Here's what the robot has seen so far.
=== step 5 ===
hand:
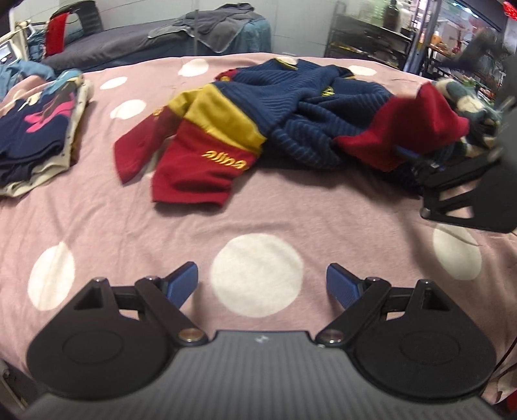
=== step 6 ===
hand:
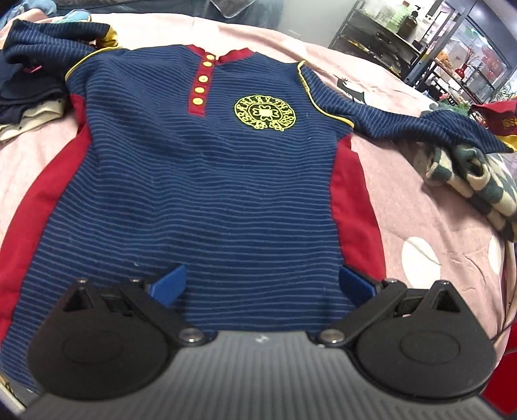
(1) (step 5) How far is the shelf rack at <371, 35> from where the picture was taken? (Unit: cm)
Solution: 72.8 cm.
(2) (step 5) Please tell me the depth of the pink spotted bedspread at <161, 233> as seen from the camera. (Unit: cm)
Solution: 19.6 cm.
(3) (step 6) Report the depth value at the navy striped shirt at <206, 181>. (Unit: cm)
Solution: 21.3 cm.
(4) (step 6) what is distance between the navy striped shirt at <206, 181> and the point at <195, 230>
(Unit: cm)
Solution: 5.2 cm.
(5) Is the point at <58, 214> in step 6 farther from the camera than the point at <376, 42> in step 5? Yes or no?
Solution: No.
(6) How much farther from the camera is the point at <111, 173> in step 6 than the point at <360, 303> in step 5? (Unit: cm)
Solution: 10.3 cm.
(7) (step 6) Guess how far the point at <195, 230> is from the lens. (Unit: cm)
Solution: 18.1 cm.
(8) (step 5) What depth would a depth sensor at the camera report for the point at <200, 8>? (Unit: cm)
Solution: 115.7 cm.
